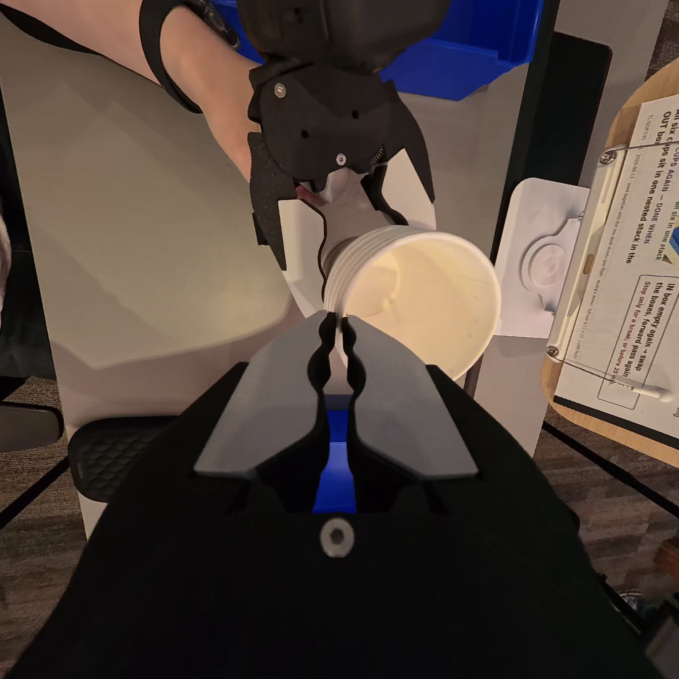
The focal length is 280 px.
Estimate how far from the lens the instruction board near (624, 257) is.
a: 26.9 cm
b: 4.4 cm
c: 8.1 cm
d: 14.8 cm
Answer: a
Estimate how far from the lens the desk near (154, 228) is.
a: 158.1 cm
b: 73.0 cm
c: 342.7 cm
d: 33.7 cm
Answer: d
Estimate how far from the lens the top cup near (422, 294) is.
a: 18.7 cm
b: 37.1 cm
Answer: a
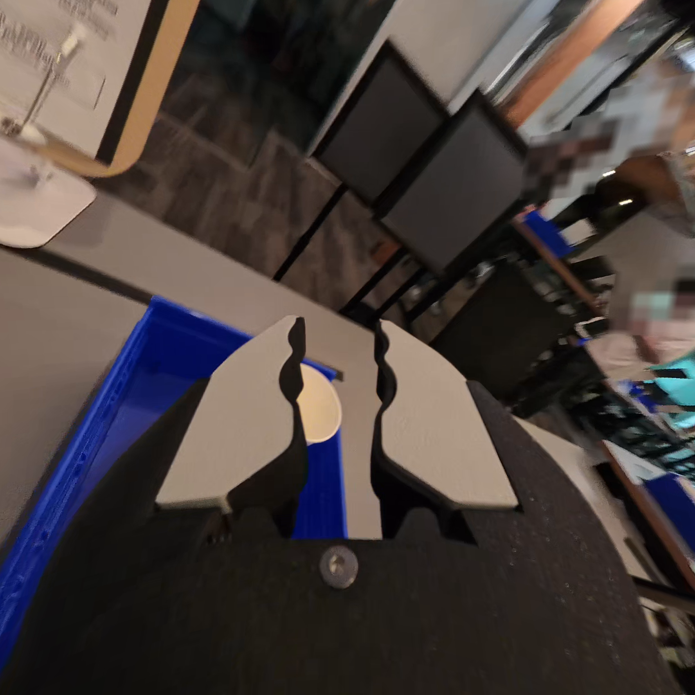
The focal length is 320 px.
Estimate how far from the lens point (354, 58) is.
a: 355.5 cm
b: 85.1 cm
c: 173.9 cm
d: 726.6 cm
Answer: a
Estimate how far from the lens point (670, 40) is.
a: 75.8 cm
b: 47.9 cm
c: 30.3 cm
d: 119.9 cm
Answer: d
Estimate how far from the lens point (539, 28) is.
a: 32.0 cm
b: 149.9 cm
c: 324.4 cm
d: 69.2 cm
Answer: c
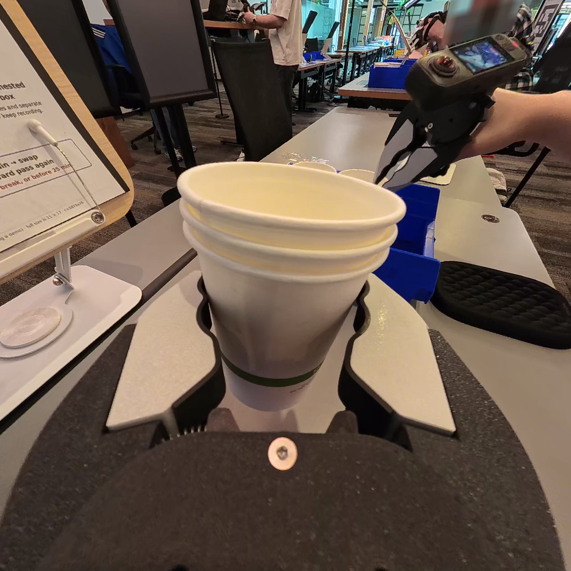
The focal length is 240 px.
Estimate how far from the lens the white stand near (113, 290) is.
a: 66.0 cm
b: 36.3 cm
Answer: b
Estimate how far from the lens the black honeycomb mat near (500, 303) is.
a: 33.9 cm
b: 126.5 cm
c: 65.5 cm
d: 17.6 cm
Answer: a
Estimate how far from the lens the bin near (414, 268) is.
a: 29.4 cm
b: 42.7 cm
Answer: a
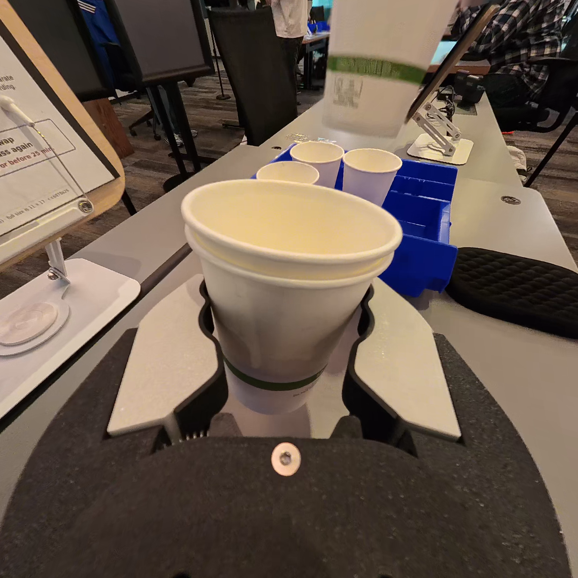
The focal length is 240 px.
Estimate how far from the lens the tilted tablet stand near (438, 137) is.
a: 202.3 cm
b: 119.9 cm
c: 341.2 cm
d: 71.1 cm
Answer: d
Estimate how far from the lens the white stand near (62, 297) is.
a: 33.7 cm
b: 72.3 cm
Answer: a
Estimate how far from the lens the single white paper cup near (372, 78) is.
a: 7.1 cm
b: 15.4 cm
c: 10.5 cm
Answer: b
